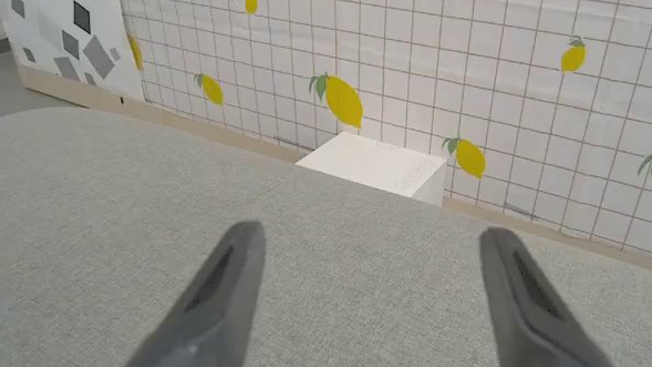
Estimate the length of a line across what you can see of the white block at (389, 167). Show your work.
Physical size ≈ 23.8 cm
Endpoints: (317, 148), (444, 182)
Apparent size = √((444 − 317)² + (182 − 148)²) = 131 px
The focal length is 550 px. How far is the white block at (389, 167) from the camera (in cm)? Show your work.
Depth = focal length × physical size / apparent size = 550 × 23.8 / 131 = 99.9 cm
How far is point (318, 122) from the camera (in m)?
1.092
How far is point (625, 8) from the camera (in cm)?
72.3
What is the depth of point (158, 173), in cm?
46.9
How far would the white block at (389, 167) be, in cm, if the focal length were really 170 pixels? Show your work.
Depth = focal length × physical size / apparent size = 170 × 23.8 / 131 = 30.9 cm
